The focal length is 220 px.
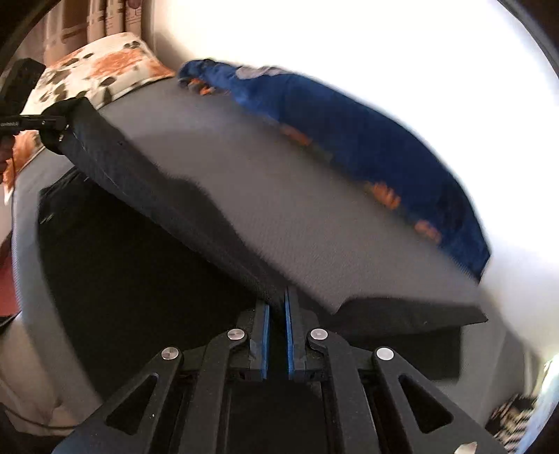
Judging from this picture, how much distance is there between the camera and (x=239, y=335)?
0.08 metres

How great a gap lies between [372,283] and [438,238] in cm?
16.1

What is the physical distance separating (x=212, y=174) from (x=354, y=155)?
0.738 feet

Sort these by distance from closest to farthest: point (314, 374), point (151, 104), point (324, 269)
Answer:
point (314, 374) < point (324, 269) < point (151, 104)

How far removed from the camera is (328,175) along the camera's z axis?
13.59 inches

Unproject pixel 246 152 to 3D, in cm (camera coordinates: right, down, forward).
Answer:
(-5.2, -14.2, 34.3)

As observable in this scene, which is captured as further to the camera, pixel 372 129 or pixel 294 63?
pixel 294 63

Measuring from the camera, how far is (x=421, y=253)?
30.2cm

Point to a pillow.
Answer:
(101, 69)

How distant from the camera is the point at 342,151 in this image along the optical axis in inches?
12.56

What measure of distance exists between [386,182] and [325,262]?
167 millimetres

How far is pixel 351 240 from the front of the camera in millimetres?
290

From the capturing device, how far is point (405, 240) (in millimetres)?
308

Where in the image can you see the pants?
[140,278]

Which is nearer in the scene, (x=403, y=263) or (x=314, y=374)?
(x=314, y=374)

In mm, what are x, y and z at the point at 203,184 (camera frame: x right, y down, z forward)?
(-108, -75, 295)

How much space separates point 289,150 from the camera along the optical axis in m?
0.36

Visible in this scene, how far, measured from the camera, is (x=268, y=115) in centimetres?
36.2
